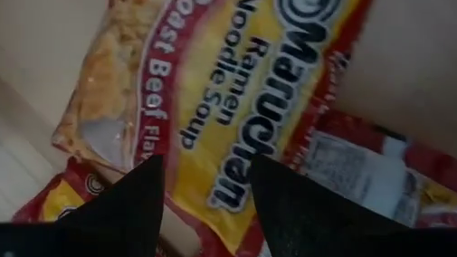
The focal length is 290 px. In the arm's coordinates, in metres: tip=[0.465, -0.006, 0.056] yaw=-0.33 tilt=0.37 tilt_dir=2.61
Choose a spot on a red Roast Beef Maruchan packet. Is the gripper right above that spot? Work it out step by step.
Red Roast Beef Maruchan packet: at (231, 88)
Going straight down, the gripper lands at: (222, 156)
Gap right in the picture ≈ 0.000 m
Gap up in the picture ≈ 0.027 m
Picture right, in the arm's axes = (cos(yaw), sin(yaw)) = (cos(-0.33), sin(-0.33)) = (0.946, -0.324)
Picture up, in the arm's axes = (-sin(yaw), cos(yaw)) = (0.324, 0.946)
Move = gap right × picture right + gap up × picture up = 0.000 × (0.946, -0.324) + 0.027 × (0.324, 0.946) = (0.009, 0.026) m
New position = tip + move = (0.465, -0.006) + (0.009, 0.026) = (0.474, 0.020) m
Length of the move = √(0.009² + 0.026²) = 0.028 m
Lined up (within 0.02 m)? 0.028 ≥ 0.02, so no
